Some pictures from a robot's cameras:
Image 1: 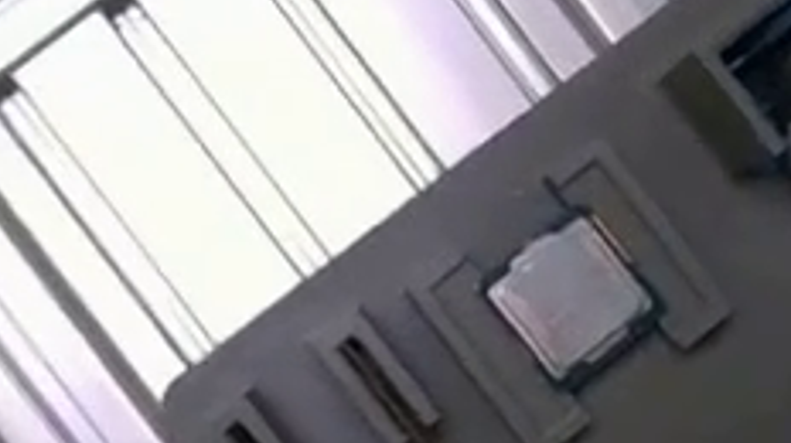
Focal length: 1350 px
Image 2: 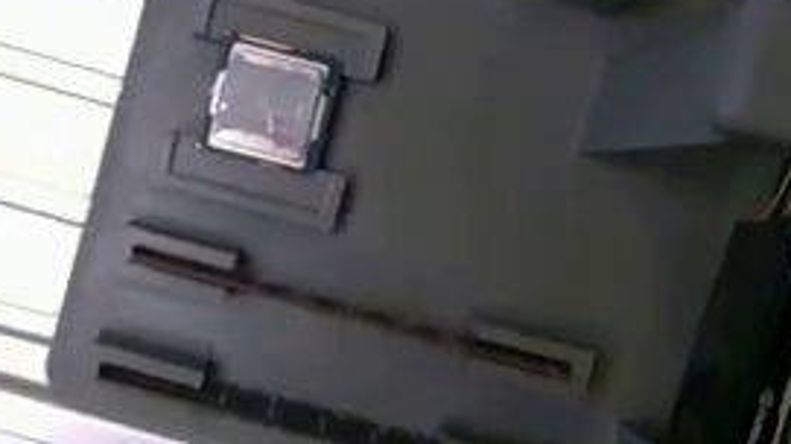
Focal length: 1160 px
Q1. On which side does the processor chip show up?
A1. Left.

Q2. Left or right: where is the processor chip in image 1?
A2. Right.

